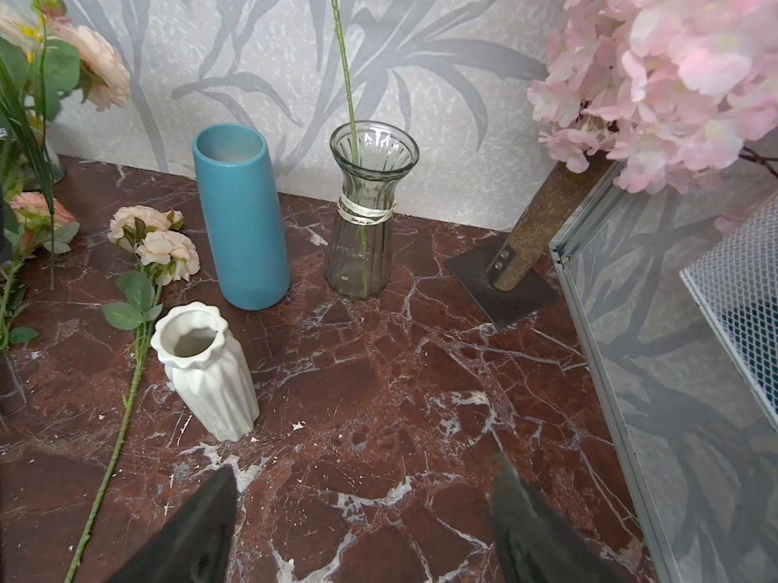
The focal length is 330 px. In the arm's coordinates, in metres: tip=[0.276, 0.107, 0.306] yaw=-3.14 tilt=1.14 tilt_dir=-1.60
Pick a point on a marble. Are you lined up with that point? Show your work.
Marble: at (397, 391)
Where the gripper would land if lowered straight down: (341, 549)
Error right in the image ≈ 0.066 m
Error up in the image ≈ 0.159 m
Image right, in the arm's axes = (cos(yaw), sin(yaw)) = (cos(-3.14), sin(-3.14)) = (-1.000, -0.002)
Image up, in the arm's axes = (-sin(yaw), cos(yaw)) = (0.002, -1.000)
Move = error right * image right + error up * image up = 0.066 * (-1.000, -0.002) + 0.159 * (0.002, -1.000) = (-0.066, -0.159) m
Goal = tip + move = (0.276, 0.107) + (-0.066, -0.159) = (0.210, -0.052) m
Length of the move = sqrt((-0.066)^2 + (-0.159)^2) = 0.172 m
Lined up (within 0.02 m)? 0.172 >= 0.02, so no
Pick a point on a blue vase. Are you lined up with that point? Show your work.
Blue vase: at (238, 195)
Where the gripper would land if lowered straight down: (341, 549)
Error right in the image ≈ -0.122 m
Error up in the image ≈ 0.259 m
Image right, in the arm's axes = (cos(yaw), sin(yaw)) = (cos(-3.14), sin(-3.14)) = (-1.000, -0.002)
Image up, in the arm's axes = (-sin(yaw), cos(yaw)) = (0.002, -1.000)
Move = error right * image right + error up * image up = -0.122 * (-1.000, -0.002) + 0.259 * (0.002, -1.000) = (0.123, -0.259) m
Goal = tip + move = (0.276, 0.107) + (0.123, -0.259) = (0.399, -0.152) m
Length of the move = sqrt(0.123^2 + (-0.259)^2) = 0.287 m
Lined up (within 0.02 m)? 0.287 >= 0.02, so no
